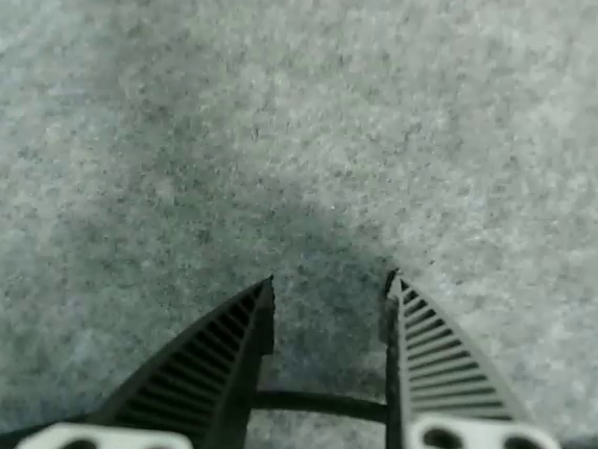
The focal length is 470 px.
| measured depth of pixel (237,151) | 6.8 inches |
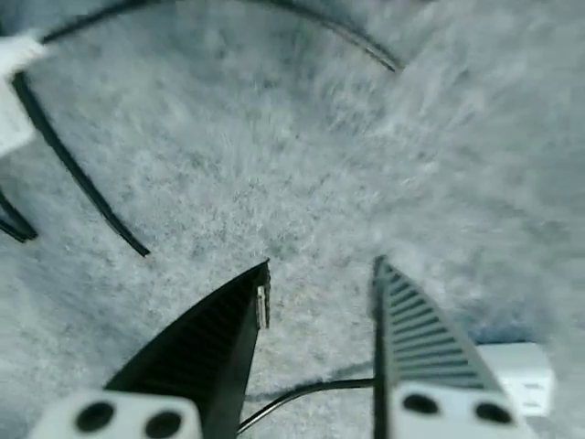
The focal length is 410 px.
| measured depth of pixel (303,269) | 8.2 inches |
